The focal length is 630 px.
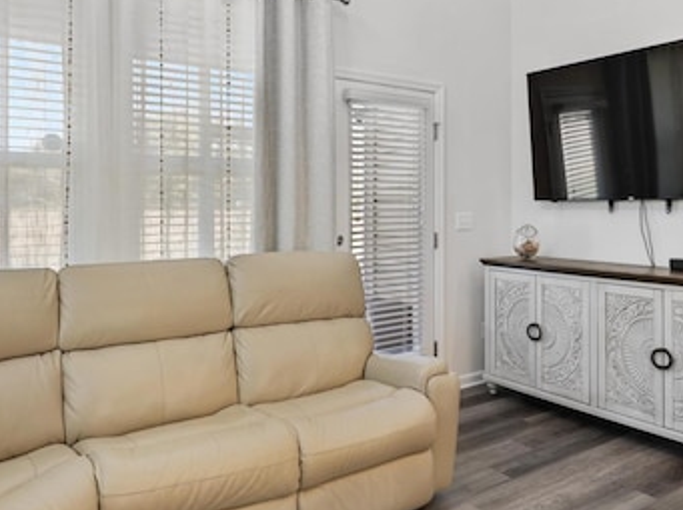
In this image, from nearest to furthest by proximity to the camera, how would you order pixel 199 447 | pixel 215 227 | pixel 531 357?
1. pixel 199 447
2. pixel 215 227
3. pixel 531 357

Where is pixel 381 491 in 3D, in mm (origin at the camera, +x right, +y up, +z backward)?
(174, -913, -2547)

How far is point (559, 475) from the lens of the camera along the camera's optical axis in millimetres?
2991

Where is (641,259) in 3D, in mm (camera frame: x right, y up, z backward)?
(1845, -28, -3637)

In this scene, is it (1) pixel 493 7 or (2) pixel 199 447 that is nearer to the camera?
(2) pixel 199 447

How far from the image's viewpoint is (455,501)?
110 inches

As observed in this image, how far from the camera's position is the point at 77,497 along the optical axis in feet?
6.55

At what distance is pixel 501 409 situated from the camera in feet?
13.0

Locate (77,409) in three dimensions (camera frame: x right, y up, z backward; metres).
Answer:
(-0.96, -0.56, -2.57)

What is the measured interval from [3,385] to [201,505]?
86 centimetres

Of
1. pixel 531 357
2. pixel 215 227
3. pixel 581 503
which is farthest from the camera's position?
pixel 531 357

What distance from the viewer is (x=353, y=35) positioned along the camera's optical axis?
3715mm

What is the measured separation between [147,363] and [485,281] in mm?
2324

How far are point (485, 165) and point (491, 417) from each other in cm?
171

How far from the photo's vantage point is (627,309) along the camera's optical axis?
10.6 feet

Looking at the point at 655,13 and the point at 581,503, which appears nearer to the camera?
the point at 581,503

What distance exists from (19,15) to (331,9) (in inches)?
59.2

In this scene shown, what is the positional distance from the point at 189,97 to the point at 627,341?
102 inches

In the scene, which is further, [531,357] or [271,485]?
[531,357]

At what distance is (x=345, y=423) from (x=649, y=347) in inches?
67.1

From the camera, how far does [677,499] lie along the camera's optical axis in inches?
105

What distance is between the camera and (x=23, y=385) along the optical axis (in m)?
2.50

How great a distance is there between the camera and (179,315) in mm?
2819
